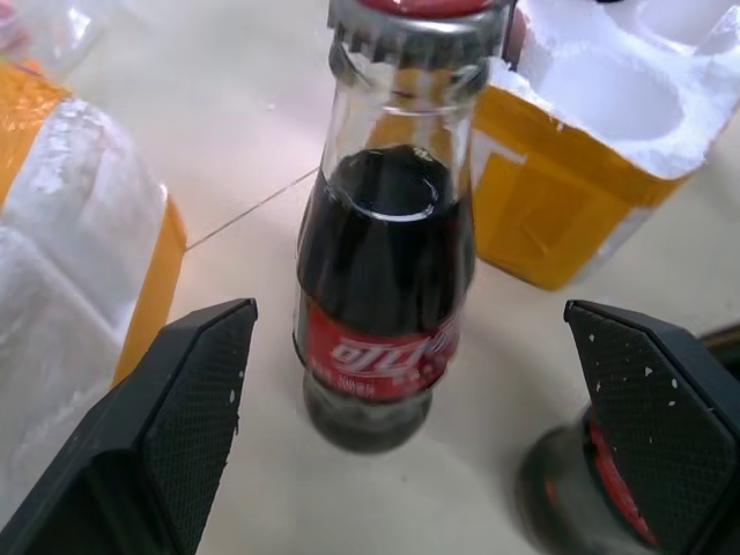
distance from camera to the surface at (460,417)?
Around 20.4 centimeters.
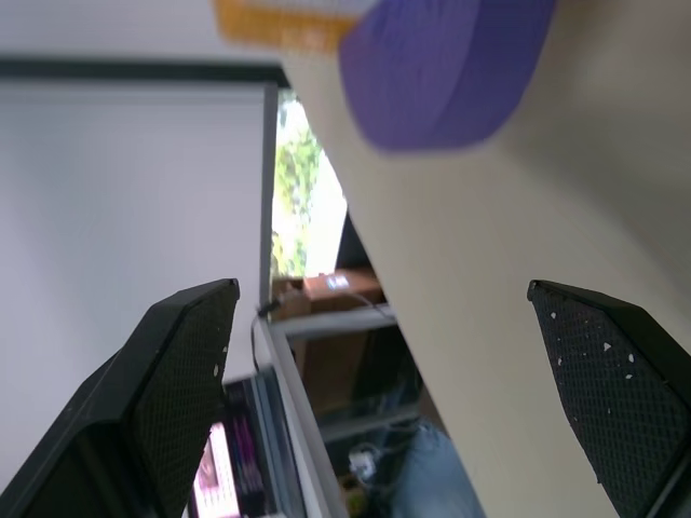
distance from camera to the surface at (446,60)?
Around 12.7 centimeters.
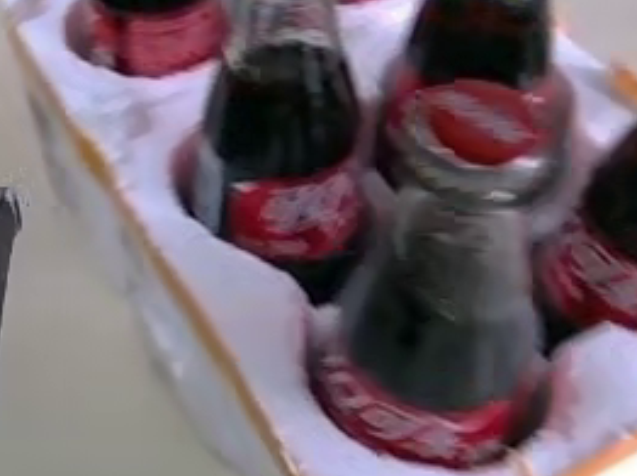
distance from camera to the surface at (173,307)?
Around 27.2 centimeters.
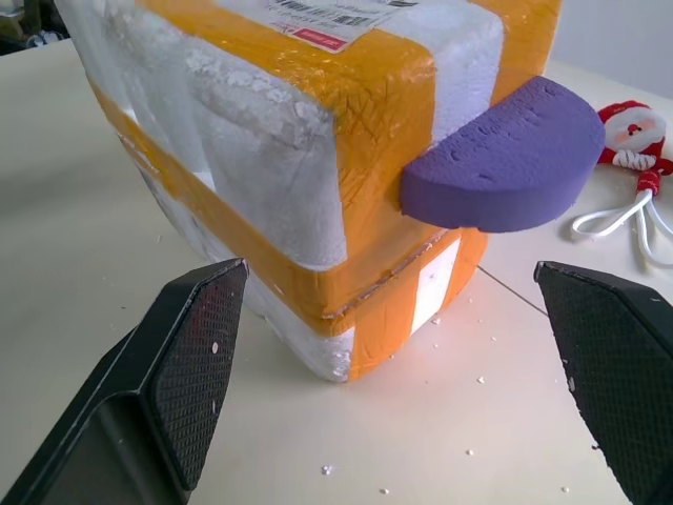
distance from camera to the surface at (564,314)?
Around 9.1 centimeters.
